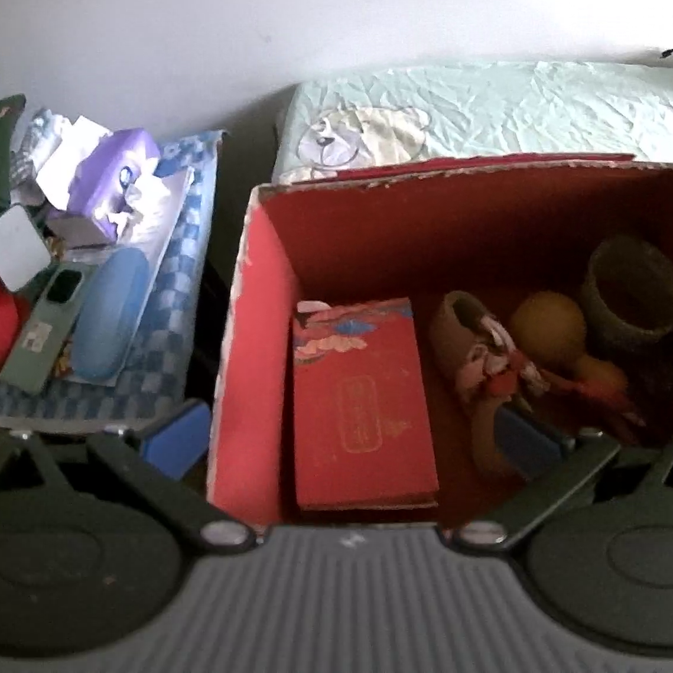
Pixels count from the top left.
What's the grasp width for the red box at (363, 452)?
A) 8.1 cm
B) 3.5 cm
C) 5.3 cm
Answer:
A) 8.1 cm
